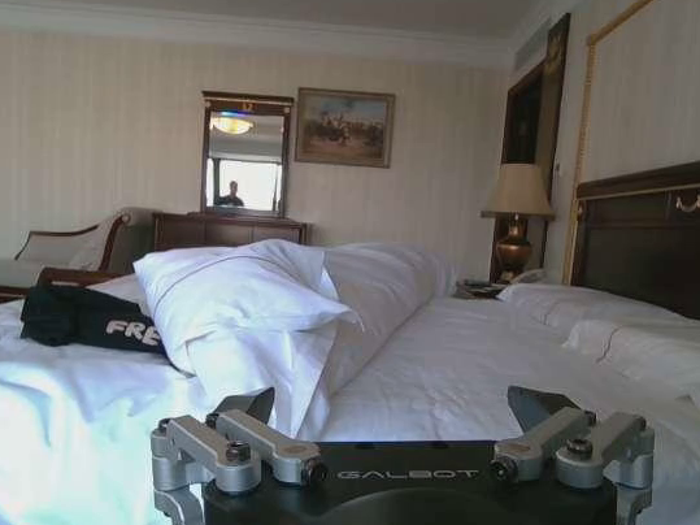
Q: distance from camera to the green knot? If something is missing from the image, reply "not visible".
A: not visible
